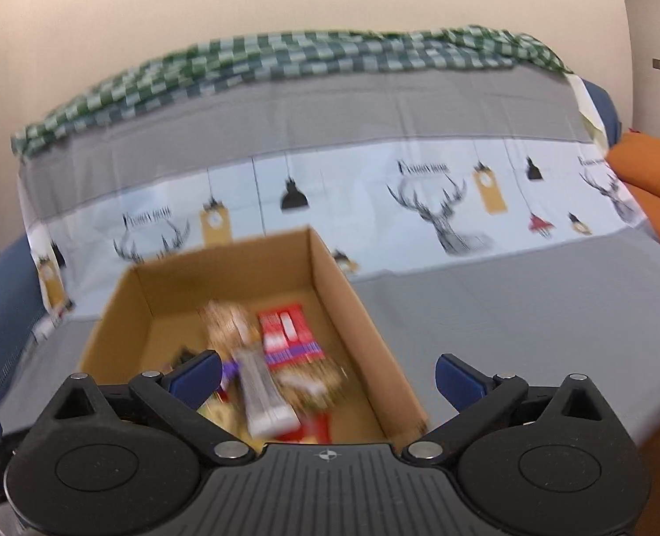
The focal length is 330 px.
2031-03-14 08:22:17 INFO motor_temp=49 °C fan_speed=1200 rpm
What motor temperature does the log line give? 49 °C
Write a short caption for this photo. A robot gripper faces an open box of packets on a deer-print cover.
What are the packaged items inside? An open cardboard box
For this photo, is the silver pack at [264, 393] or the green checked cloth at [288, 57] closer to the camera? Use a full sentence. Between the silver pack at [264, 393] and the green checked cloth at [288, 57], the one closer to the camera is the silver pack.
Estimate the distance that separates the spot at [67, 311] and the green checked cloth at [288, 57]. In centimetres, please. Use a full sentence. The green checked cloth at [288, 57] lies at a distance from the spot at [67, 311] of about 74.0 cm.
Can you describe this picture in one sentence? A black gripper with blue pads on its fingers is in front of an open cardboard box of packaged items, which sits on a grey and white deer-print cover with a green checked cloth along the far edge.
